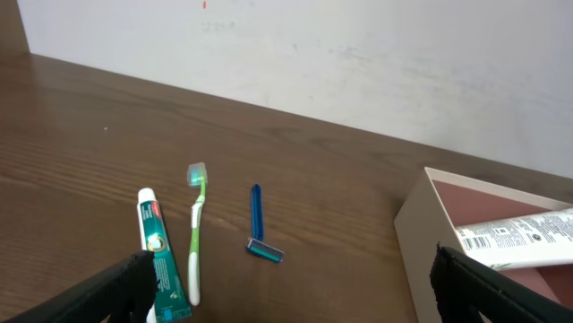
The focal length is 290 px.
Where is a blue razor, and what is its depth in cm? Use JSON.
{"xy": [257, 248], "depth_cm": 29.8}
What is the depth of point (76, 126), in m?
0.417
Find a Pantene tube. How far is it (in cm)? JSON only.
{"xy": [524, 241], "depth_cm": 28.5}
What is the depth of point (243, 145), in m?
0.470
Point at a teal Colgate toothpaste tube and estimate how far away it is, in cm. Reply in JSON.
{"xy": [172, 309], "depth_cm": 23.1}
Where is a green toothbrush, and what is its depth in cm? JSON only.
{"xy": [198, 171], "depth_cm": 37.1}
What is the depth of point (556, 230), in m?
0.297
